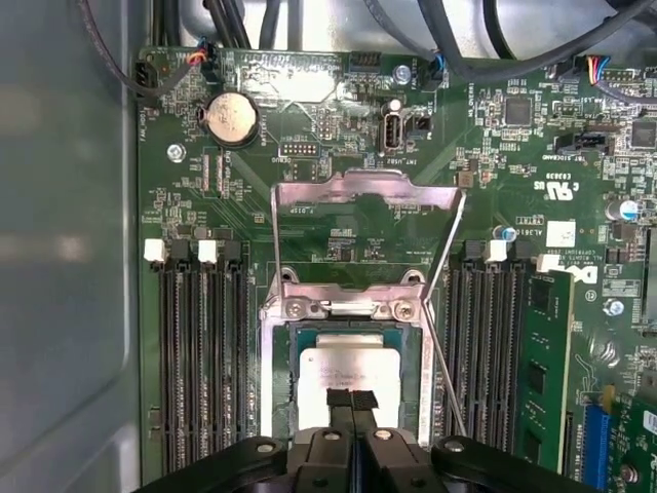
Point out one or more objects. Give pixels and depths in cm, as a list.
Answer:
- plate (354,189): 17.3 cm
- cpu (344,364): 16.7 cm
- board (339,114): 17.5 cm
- socket (272,350): 17.8 cm
- thin lever (440,355): 18.2 cm

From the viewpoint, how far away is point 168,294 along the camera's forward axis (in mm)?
174

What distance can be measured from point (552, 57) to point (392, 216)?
3.70 inches

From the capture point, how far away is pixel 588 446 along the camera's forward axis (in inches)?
7.34

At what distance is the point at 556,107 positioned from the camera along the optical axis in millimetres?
179

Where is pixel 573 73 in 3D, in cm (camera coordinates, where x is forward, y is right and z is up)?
(17.3, 10.6, 7.7)

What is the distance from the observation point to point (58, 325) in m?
0.124

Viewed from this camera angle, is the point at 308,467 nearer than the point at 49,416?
Yes

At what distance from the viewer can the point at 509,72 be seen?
0.168 meters

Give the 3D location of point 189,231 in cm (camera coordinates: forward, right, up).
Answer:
(17.5, -6.0, 0.9)

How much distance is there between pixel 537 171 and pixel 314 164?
100 mm

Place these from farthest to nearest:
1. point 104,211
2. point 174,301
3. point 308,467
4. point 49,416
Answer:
point 174,301, point 104,211, point 49,416, point 308,467

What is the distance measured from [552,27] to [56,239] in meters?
0.226

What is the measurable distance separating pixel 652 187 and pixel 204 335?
212mm

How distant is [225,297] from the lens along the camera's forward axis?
17.6 centimetres

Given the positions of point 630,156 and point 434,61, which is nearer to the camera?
point 434,61

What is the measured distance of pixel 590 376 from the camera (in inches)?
7.40

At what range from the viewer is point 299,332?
17.3 centimetres
